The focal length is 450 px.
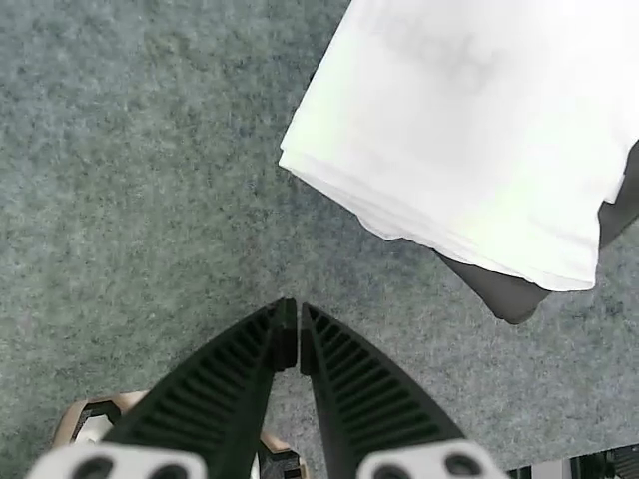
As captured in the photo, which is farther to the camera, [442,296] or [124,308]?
[442,296]

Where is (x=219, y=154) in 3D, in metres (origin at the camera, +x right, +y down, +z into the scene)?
(-0.059, -0.045, 0.238)

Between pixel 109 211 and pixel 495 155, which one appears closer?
pixel 495 155

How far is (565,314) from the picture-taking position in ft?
0.948

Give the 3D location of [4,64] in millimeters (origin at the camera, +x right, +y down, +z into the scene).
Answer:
(-157, -85, 215)

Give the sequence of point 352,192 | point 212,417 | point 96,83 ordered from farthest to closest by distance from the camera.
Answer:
point 96,83, point 352,192, point 212,417

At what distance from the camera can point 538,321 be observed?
28.7 cm

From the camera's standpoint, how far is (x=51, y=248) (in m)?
0.233

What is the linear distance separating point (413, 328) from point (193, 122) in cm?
17.2

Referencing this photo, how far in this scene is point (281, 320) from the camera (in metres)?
0.122

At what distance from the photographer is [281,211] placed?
248mm

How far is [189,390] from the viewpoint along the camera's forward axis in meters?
0.092

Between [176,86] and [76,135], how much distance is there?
5.5 centimetres

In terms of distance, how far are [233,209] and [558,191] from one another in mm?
159

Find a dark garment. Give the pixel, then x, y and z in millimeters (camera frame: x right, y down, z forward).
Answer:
(503,294), at (83, 26, 214)

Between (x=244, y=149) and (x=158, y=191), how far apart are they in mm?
50

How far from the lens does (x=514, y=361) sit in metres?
0.289

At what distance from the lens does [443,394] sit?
0.285 metres
